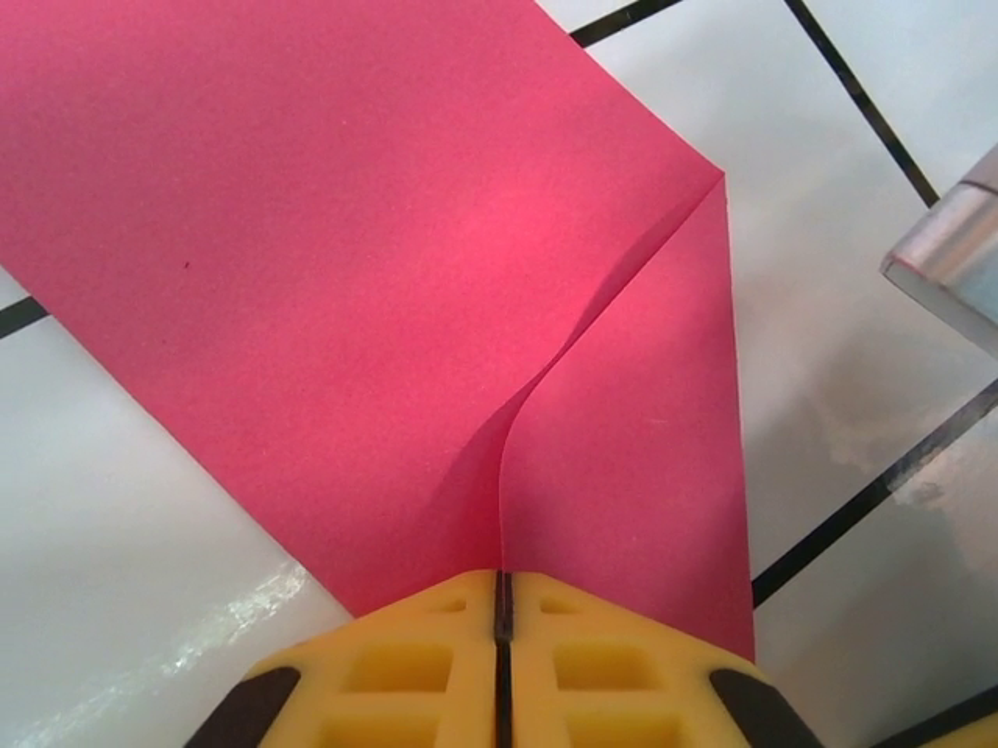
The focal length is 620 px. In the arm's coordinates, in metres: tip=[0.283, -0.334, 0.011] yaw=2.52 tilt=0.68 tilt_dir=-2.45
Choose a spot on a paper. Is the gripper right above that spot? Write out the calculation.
Paper: at (328, 226)
Where the gripper would land: (502, 599)
Offset right in the picture ≈ -0.029 m
Offset up in the picture ≈ 0.059 m
Picture right, in the arm's axes = (cos(yaw), sin(yaw)) = (cos(2.52), sin(2.52)) = (-0.813, 0.582)
Picture up, in the arm's axes = (-sin(yaw), cos(yaw)) = (-0.582, -0.813)
Move = offset right × picture right + offset up × picture up = -0.029 × (-0.813, 0.582) + 0.059 × (-0.582, -0.813) = (-0.011, -0.065) m
Goal = tip + move = (0.283, -0.334) + (-0.011, -0.065) = (0.272, -0.399) m
Distance to move = √((-0.011)² + (-0.065)²) = 0.066 m
Lined up (within 0.02 m)? 0.066 ≥ 0.02, so no
